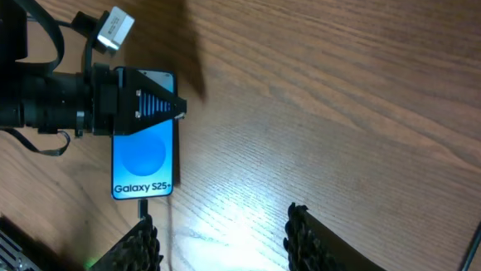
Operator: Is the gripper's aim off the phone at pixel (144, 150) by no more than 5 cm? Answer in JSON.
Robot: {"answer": false}
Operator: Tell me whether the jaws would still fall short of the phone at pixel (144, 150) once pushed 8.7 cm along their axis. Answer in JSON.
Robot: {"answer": true}
